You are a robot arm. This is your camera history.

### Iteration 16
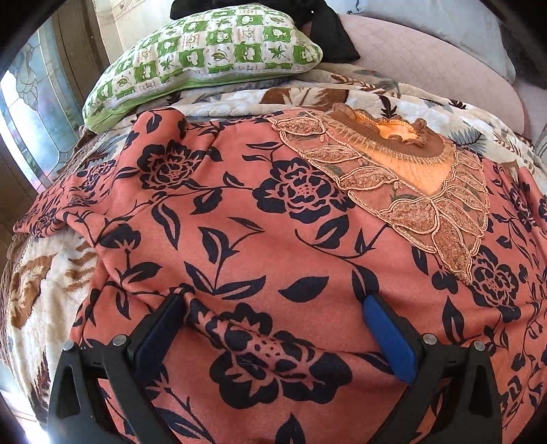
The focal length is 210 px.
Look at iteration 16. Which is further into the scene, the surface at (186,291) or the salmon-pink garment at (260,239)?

Comparing the surface at (186,291) with the salmon-pink garment at (260,239), the object at greater depth is the salmon-pink garment at (260,239).


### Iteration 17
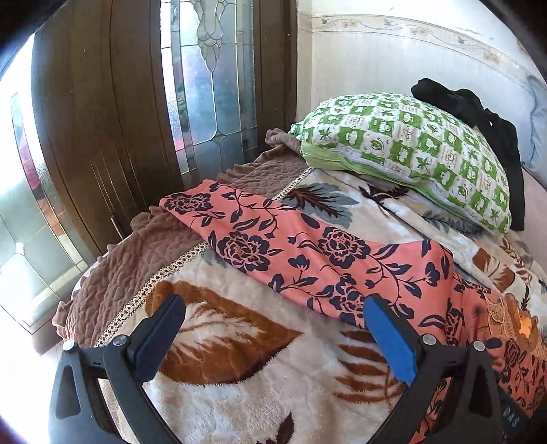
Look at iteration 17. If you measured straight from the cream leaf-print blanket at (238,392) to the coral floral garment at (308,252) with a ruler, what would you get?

The distance separating the cream leaf-print blanket at (238,392) and the coral floral garment at (308,252) is roughly 17.3cm.

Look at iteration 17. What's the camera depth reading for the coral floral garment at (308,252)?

The distance between the lens and the coral floral garment at (308,252) is 25.0cm.

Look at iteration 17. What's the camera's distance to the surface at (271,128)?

The distance between the lens and the surface at (271,128) is 84.6cm.

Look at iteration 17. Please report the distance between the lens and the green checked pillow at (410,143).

The green checked pillow at (410,143) lies at roughly 28.1cm from the camera.

